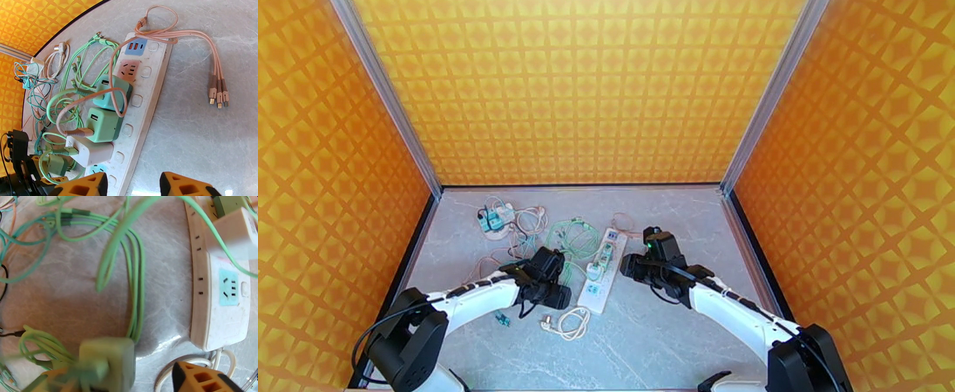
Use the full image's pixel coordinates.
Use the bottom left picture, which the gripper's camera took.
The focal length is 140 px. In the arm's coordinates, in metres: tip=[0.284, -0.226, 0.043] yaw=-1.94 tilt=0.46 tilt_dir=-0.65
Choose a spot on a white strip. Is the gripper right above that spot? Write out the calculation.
White strip: pixel (222, 325)
Where the gripper would land: (127, 349)
Gap right in the image ≈ 0.085 m
Gap up in the image ≈ 0.023 m
Image right, in the arm's axes = (cos(yaw), sin(yaw)) = (cos(-1.94), sin(-1.94)) = (-0.361, -0.933)
Image up, in the arm's axes = (-sin(yaw), cos(yaw)) = (0.933, -0.361)
Move = gap right × image right + gap up × image up = 0.085 × (-0.361, -0.933) + 0.023 × (0.933, -0.361) = (-0.009, -0.088) m
Target = tip + move = (0.284, -0.226) + (-0.009, -0.088) = (0.275, -0.314) m
Length of the move = √((-0.009)² + (-0.088)²) = 0.088 m
Lined up (within 0.02 m)? 0.088 ≥ 0.02, so no
